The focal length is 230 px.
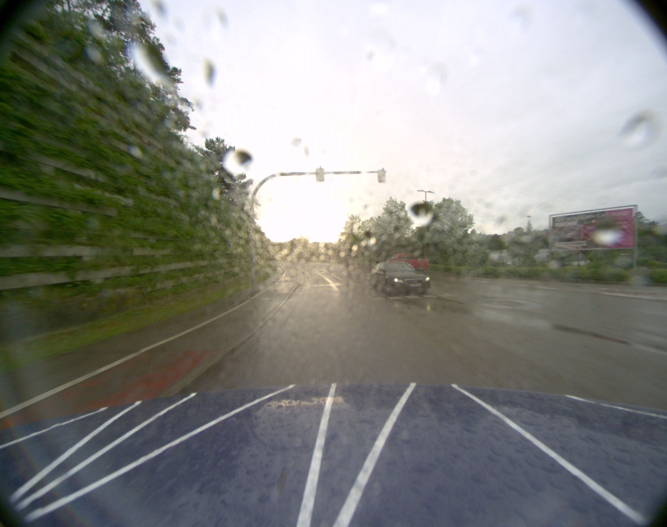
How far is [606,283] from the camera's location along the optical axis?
11.8 metres

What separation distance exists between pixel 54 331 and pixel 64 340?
259mm

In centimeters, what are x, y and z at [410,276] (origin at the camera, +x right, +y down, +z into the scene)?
(314, 44, 971)

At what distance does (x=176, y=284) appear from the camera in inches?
352

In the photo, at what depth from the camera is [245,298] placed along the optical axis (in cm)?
1025

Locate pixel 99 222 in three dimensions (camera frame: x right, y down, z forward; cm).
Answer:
(-646, -119, 642)

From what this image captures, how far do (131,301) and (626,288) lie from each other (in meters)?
19.8

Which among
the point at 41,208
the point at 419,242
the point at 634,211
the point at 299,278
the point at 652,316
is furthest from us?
the point at 419,242

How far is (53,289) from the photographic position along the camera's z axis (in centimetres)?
508

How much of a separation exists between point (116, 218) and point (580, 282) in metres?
20.8

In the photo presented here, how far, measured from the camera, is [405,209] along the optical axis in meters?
32.4

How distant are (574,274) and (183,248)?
1967 centimetres

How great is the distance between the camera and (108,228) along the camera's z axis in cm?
660

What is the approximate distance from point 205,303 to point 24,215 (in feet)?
17.3

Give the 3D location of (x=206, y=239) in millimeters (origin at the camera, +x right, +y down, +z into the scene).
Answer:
(-6534, -1345, 11953)

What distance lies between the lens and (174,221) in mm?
9663

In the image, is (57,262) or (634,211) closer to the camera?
(57,262)

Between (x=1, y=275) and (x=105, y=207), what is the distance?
264 cm

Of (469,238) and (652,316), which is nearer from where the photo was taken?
(652,316)

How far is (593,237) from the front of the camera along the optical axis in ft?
42.5

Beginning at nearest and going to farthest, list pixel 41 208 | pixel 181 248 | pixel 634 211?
pixel 41 208 → pixel 181 248 → pixel 634 211

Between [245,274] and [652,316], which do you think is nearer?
[652,316]

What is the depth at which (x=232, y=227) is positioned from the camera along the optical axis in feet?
59.4
